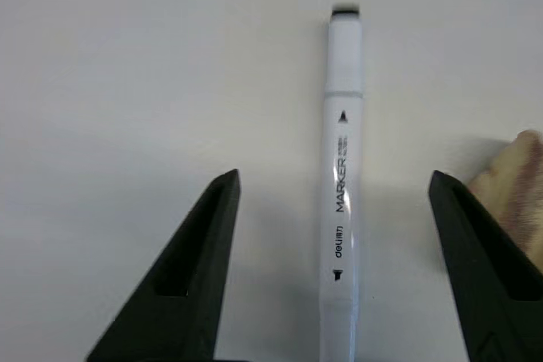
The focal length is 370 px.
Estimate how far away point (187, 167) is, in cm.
16.7
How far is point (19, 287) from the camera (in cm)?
16.5
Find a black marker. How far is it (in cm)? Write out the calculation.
Position in the image: (340, 198)
Edge pixels: (321, 196), (359, 197)
Size in the image = √((359 − 321)² + (197 − 196)²) = 38 px
Physical size ≈ 1.6 cm
Depth = focal length × physical size / size in the image = 370 × 1.6 / 38 = 15.6 cm
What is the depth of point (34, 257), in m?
0.166
